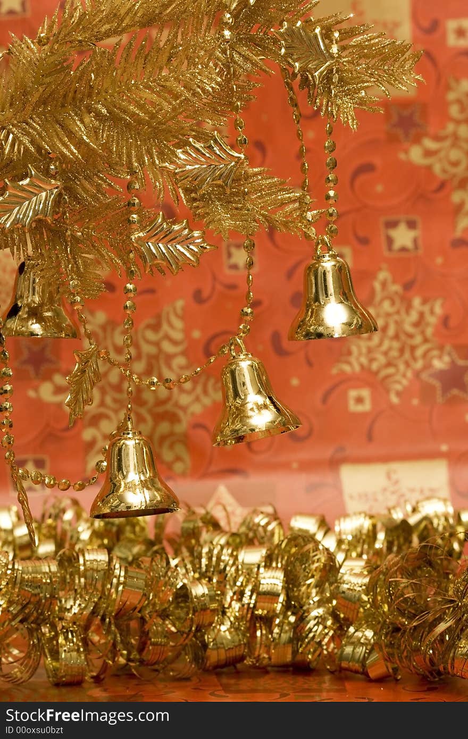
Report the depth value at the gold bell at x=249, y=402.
~48.6 centimeters
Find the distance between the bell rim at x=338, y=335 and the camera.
~49.0 centimeters
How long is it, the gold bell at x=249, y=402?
~3.8 centimeters
